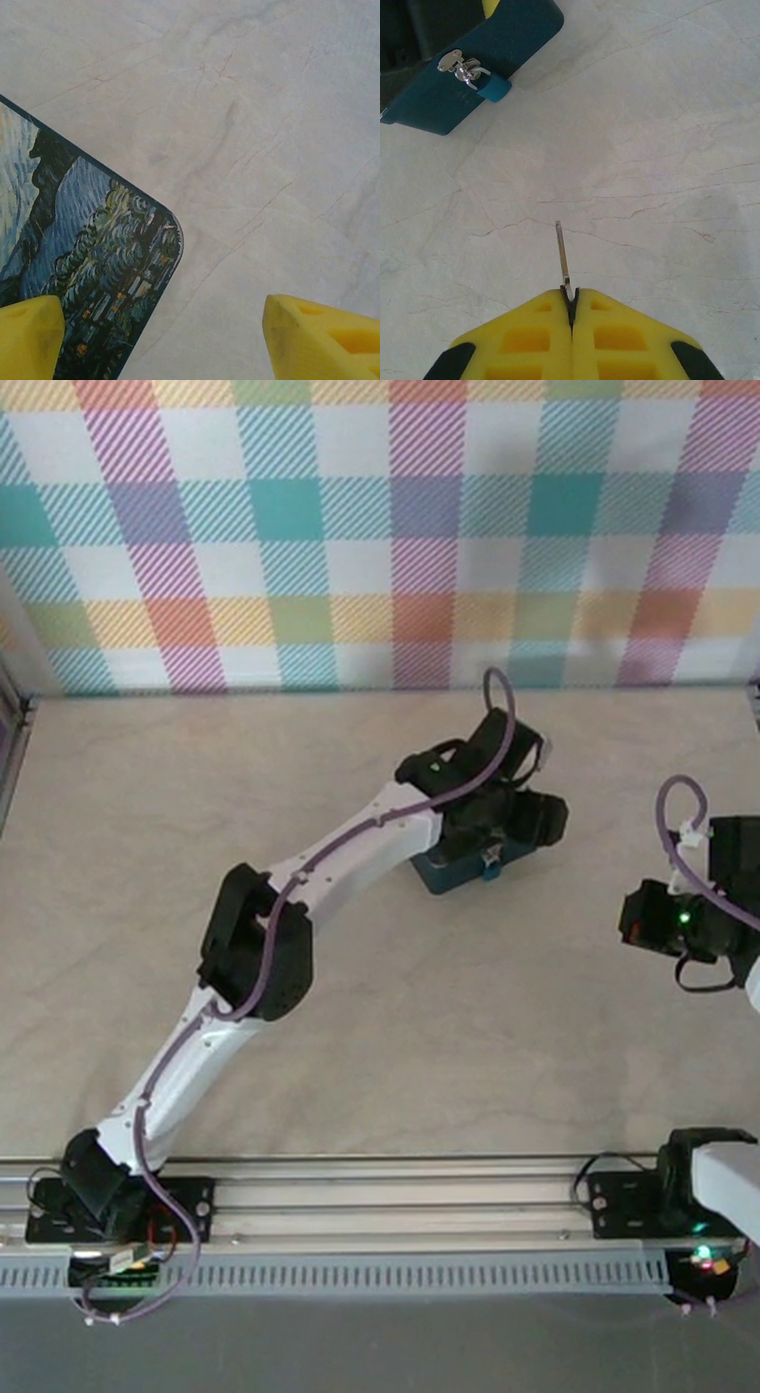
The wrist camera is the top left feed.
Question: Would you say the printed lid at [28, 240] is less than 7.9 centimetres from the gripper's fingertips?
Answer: yes

